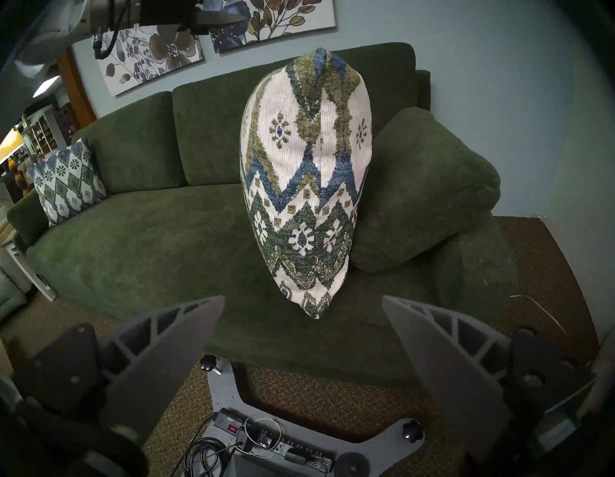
dark green sofa position in the image	132,239
camera depth of the point at 329,373	26.2 in
